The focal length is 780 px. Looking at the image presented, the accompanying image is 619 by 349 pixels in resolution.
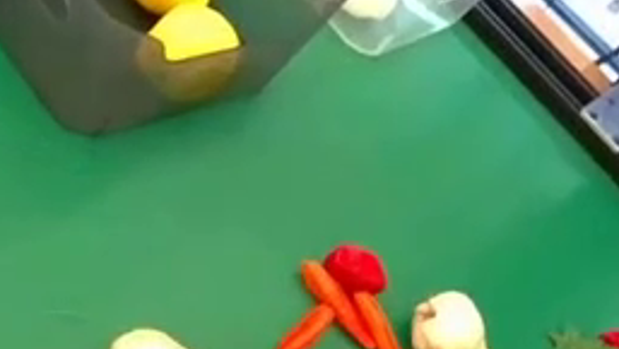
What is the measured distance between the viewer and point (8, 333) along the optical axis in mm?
316

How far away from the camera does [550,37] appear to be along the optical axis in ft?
2.642

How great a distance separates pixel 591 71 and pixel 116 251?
0.582 meters

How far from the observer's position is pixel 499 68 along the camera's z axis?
749 millimetres

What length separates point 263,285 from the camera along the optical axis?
41.9 centimetres

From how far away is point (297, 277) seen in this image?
1.434 feet

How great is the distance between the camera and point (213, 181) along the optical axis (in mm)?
448

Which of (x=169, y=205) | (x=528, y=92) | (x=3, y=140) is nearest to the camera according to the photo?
(x=3, y=140)

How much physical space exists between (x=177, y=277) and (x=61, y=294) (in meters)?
0.065

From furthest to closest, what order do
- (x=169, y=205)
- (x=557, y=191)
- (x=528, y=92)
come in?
(x=528, y=92) → (x=557, y=191) → (x=169, y=205)

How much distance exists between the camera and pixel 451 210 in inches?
22.25

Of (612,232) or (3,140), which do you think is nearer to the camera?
(3,140)

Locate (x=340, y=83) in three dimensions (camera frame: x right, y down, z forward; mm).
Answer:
(20, -64, 586)

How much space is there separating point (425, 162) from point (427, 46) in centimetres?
15.0

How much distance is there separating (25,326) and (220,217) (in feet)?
0.453

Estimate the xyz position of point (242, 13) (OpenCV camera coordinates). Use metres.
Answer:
(-0.048, -0.108, 0.544)

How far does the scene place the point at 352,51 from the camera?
2.053 ft

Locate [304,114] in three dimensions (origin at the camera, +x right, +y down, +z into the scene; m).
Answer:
(-0.006, -0.039, 0.538)

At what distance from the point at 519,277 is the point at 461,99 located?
174 millimetres

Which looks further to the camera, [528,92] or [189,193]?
[528,92]

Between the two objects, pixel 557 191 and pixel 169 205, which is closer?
pixel 169 205

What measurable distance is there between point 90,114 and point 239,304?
12.6cm

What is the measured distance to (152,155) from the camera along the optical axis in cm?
43.3
